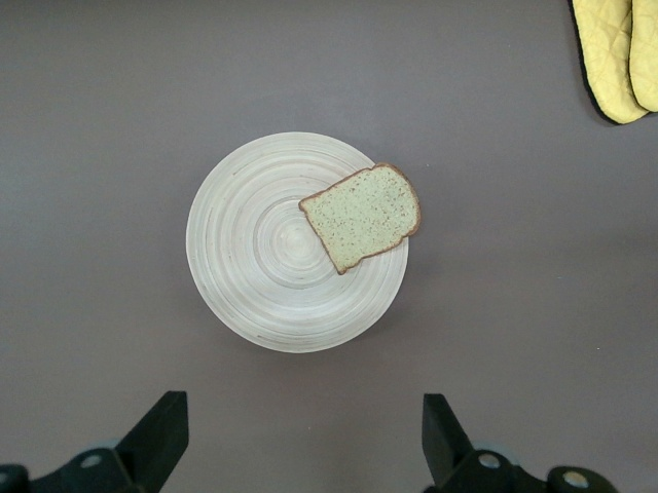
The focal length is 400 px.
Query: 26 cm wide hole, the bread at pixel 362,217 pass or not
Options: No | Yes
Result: Yes
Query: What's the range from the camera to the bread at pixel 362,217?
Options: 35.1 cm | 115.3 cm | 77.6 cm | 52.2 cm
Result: 52.2 cm
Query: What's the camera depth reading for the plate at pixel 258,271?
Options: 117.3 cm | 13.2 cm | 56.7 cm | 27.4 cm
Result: 56.7 cm
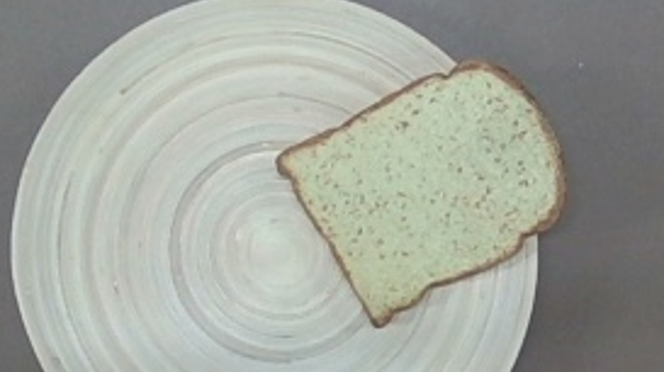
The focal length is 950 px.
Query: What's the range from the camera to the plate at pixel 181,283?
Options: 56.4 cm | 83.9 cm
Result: 56.4 cm
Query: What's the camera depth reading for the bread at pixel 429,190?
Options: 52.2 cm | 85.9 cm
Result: 52.2 cm
